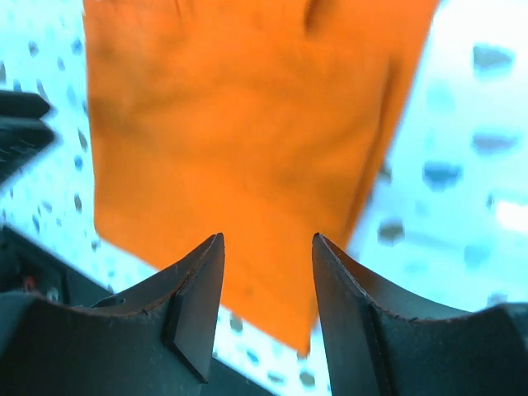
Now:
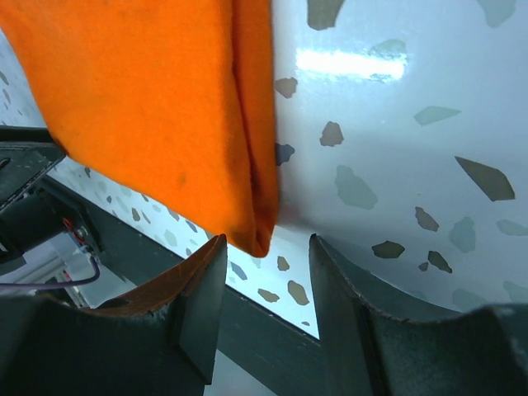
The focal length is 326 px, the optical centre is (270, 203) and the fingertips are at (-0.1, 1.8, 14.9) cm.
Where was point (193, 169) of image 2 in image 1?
[262, 288]
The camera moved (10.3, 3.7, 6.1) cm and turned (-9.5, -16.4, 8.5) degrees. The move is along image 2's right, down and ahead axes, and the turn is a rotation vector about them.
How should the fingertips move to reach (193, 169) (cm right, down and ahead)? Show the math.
Same point in image 1: (262, 288)
Lens distortion: small
Without the rotation = (262, 288) rotated by (9.5, 16.4, -8.5) degrees = (365, 227)
Disparity in x = 365 − 193 = 172 px
Pixels from centre = 365 − 270 = 95 px
Depth = (focal length × move right − pixels from centre × move ahead) ÷ disparity = (326 × 10.3 − 95 × 6.1) ÷ 172 = (3357.8 − 579.5) ÷ 172 = 2778.3 ÷ 172 = 16.2 cm
Right of the camera = (x − centre x) × depth ÷ focal length = (193 − 270) × 16.2 ÷ 326 = -3.8 cm
Down from the camera = (y − centre y) × depth ÷ focal length = (169 − 203) × 16.2 ÷ 326 = -1.7 cm
From the fingertips = (right, down, depth) − fingertips = (-3.8, -1.7, 16.2) − (-0.1, 1.8, 14.9) = (-3.7, -3.5, 1.3) cm
If I closed now, would that point be between the fingertips? no
